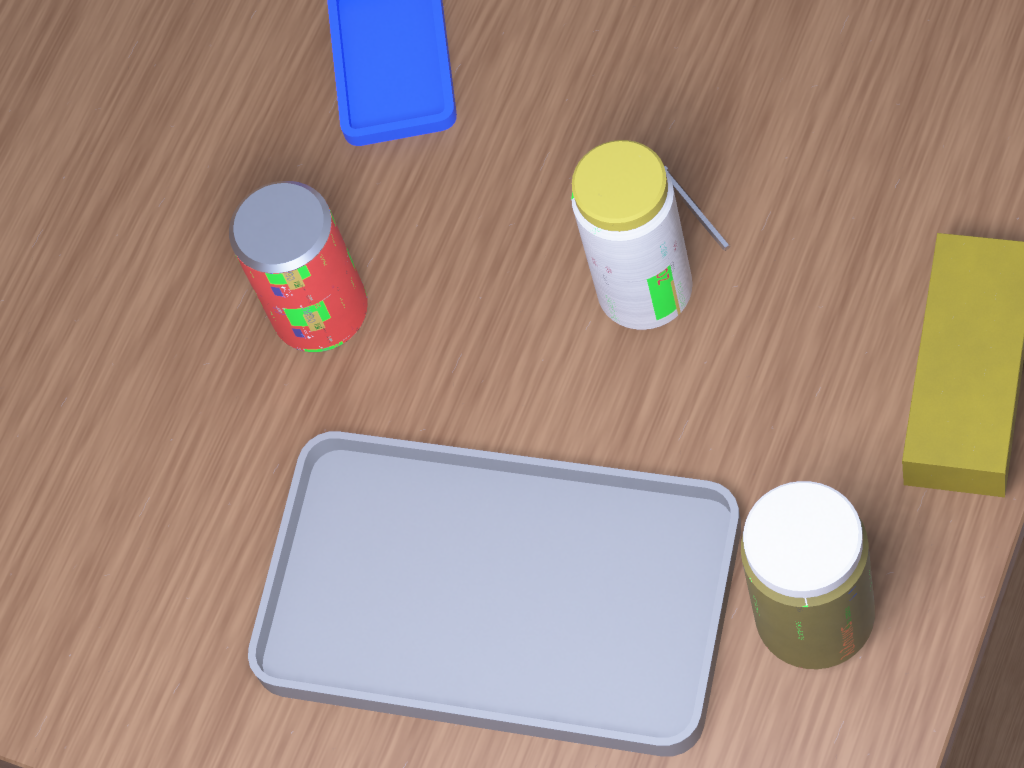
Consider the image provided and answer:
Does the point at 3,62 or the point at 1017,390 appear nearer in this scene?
the point at 1017,390

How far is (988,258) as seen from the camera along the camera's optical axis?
1.728 metres

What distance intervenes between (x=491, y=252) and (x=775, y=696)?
36.6 centimetres

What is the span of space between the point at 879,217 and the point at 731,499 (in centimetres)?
22.8

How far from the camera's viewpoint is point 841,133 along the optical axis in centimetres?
182.7

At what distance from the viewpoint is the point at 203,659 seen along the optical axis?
1.736 meters

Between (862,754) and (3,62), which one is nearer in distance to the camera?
(862,754)

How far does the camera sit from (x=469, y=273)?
5.988ft

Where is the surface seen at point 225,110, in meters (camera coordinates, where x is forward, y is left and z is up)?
(1.911, 0.200, 0.190)

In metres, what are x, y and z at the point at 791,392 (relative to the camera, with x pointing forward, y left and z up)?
(1.752, -0.178, -0.005)

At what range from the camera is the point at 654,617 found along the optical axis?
5.570 feet

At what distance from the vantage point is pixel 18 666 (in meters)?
1.754

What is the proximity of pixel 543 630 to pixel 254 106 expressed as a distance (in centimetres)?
44.8

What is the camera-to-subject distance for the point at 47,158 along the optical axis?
1.917 meters

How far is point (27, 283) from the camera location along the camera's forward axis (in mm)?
1875

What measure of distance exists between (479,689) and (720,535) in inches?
7.02

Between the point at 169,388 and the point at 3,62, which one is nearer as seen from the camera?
the point at 169,388
